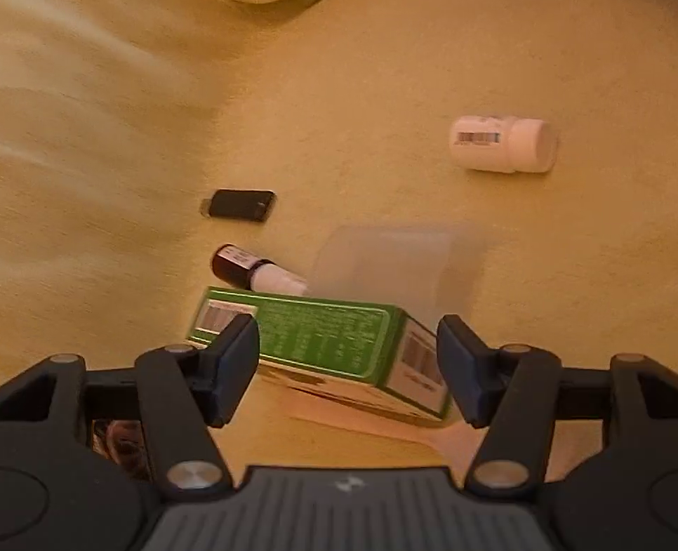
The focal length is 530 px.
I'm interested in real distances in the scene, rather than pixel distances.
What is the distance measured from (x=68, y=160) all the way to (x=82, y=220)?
0.04m

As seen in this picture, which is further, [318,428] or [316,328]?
[318,428]

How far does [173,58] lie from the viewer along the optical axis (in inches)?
16.46

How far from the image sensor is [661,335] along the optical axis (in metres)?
0.16

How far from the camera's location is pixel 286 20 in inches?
19.39

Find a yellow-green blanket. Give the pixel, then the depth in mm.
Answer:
[643,279], 176 mm

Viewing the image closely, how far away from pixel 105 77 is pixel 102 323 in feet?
0.61

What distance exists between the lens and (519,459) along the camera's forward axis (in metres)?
0.07

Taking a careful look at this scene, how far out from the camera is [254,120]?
418 millimetres

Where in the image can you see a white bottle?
(503, 144)

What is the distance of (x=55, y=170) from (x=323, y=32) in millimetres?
260

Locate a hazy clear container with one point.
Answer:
(399, 263)

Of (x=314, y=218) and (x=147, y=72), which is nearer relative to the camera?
(x=314, y=218)

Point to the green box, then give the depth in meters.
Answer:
(321,349), 0.187 meters

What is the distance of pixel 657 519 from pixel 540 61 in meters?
0.26

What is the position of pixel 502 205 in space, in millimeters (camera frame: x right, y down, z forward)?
(76, -31, 233)

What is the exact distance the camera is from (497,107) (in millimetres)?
261

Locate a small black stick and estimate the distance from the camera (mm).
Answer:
(243, 204), 355 mm

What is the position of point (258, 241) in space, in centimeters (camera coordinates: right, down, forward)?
(-5.2, -2.1, 33.4)

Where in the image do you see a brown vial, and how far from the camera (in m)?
(250,267), 0.289 m

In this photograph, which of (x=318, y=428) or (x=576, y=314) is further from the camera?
(x=318, y=428)

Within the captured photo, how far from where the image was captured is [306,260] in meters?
0.30

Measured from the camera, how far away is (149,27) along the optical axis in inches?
15.60
